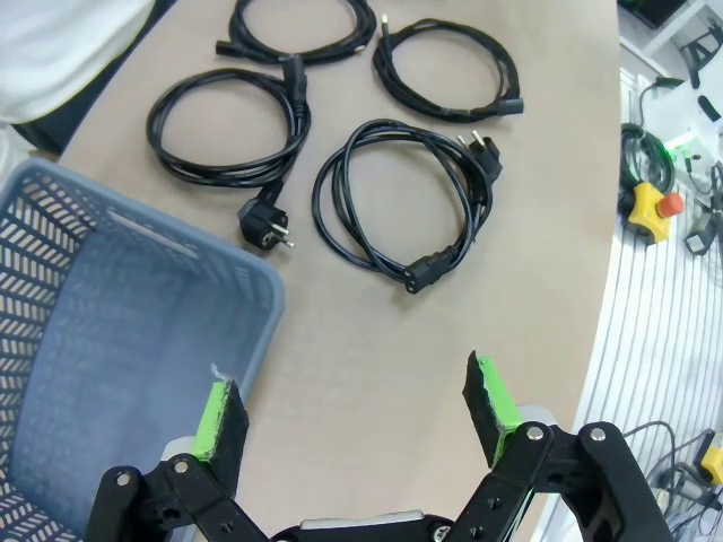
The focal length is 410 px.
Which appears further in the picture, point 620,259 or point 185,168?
point 620,259

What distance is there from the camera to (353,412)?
338 mm

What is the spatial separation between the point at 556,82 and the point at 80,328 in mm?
609

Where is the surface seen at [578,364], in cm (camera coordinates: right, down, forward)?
(22.5, 9.1, 38.1)

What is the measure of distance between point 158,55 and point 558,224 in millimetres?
483

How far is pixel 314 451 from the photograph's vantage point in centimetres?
32.6

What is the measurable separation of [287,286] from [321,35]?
289 mm

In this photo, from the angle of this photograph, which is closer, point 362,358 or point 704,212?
point 362,358

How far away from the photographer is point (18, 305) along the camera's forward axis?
251 mm

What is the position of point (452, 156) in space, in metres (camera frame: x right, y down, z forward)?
(0.087, -0.118, 0.385)

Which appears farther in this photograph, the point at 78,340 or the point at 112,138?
the point at 112,138

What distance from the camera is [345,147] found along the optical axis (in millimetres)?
362

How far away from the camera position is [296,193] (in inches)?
14.46

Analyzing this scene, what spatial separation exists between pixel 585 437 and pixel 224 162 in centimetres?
36.5

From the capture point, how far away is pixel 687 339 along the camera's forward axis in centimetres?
58.8

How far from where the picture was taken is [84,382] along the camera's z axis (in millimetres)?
300

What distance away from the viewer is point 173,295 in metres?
0.331

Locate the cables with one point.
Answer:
[263, 230]
